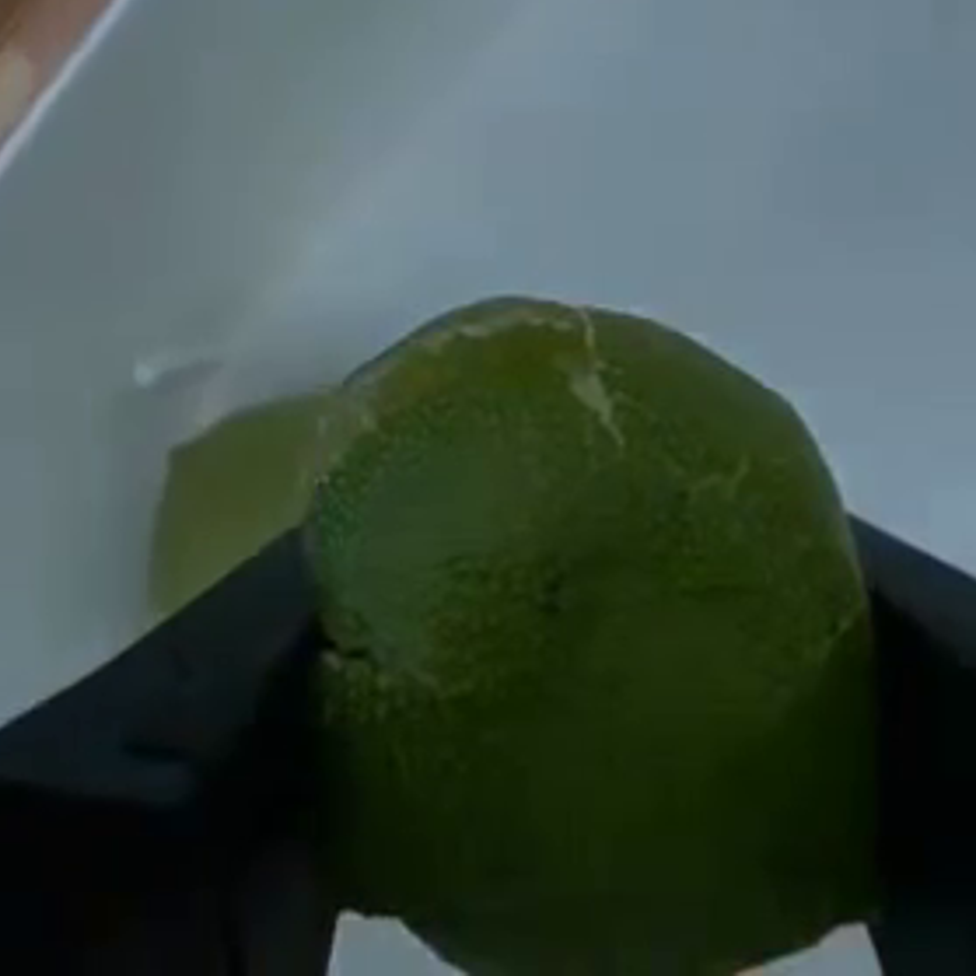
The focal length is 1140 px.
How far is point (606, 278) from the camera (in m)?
0.179
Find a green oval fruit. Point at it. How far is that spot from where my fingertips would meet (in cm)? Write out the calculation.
Where the fingertips would meet: pixel (596, 554), depth ≈ 11.0 cm
Green oval fruit: pixel (596, 666), depth ≈ 7.4 cm
Ahead = object depth − fingertip depth = 7.4 − 11.0 = -3.6 cm
Right of the fingertips ≈ -0.3 cm
Down from the fingertips ≈ 0.1 cm
Straight-line distance = √(ahead² + right² + down²) = √((-3.6)² + (-0.3)² + 0.1²) = 3.6 cm
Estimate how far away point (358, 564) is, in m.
0.076
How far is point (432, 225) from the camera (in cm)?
18.2
